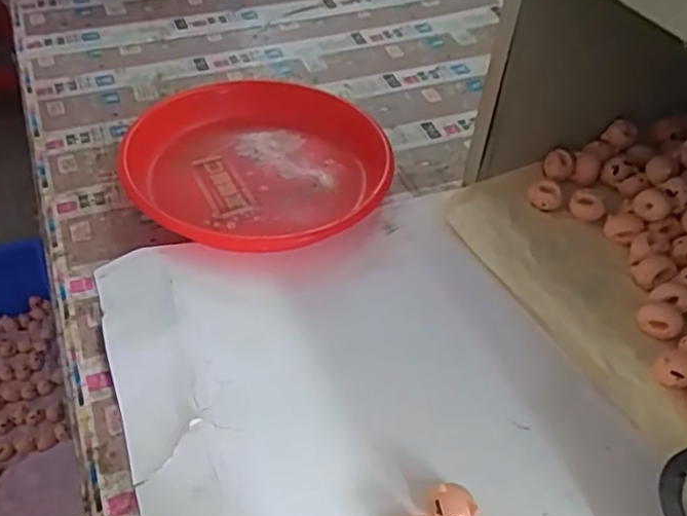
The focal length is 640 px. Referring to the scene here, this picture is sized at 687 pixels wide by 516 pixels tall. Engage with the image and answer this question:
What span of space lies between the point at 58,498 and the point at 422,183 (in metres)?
0.757

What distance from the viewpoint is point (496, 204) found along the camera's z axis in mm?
565

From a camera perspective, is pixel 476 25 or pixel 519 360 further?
pixel 476 25

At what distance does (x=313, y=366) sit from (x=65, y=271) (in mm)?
229

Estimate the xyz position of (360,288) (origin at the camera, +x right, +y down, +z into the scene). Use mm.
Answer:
(13, 25, 503)

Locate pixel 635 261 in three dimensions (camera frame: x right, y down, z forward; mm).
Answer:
(232, 5, 521)

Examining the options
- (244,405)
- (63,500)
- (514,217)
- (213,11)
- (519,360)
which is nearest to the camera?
(244,405)

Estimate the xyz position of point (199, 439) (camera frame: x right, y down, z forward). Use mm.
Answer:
(-93, 118, 399)

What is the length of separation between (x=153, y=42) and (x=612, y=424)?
65.7 cm

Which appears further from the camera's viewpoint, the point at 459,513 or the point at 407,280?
the point at 407,280

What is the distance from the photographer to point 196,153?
0.614 m

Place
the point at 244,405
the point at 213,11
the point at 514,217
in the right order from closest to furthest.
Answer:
1. the point at 244,405
2. the point at 514,217
3. the point at 213,11

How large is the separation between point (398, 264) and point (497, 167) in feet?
0.433

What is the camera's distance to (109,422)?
1.361ft

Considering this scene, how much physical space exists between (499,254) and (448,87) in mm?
263

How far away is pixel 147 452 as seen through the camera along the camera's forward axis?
0.394 meters

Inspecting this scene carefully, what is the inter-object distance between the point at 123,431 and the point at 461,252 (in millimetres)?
300

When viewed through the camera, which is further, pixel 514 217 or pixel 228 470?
pixel 514 217

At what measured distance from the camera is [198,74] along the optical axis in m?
0.732

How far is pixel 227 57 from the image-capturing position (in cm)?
75.1

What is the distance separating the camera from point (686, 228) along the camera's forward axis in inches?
20.71

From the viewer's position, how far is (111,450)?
0.399 metres

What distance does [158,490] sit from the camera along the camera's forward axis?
37.9 cm
